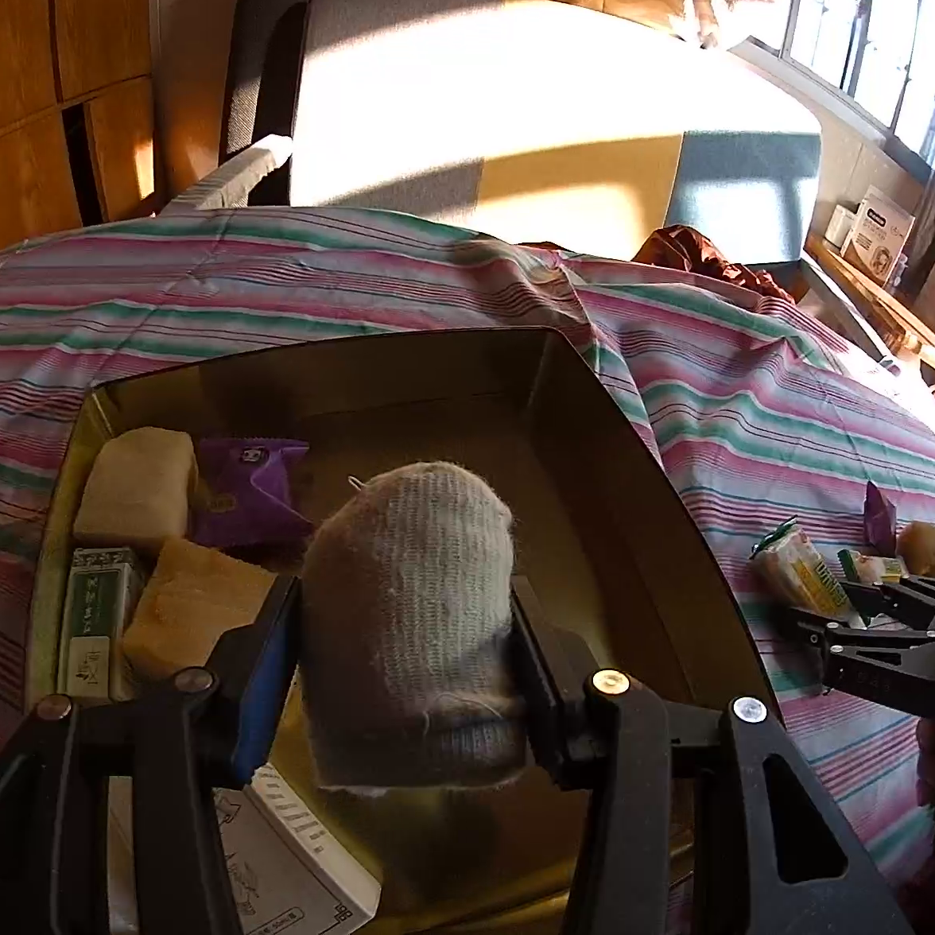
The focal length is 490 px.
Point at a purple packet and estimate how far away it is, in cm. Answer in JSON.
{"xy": [252, 498], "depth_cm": 21.8}
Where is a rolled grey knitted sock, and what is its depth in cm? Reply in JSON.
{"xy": [415, 618], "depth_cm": 9.5}
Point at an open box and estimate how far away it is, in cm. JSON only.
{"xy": [626, 450], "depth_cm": 22.9}
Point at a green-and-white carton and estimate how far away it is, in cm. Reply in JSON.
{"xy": [97, 618], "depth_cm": 16.5}
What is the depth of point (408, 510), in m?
0.109
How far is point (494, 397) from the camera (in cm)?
30.2
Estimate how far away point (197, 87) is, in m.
0.920
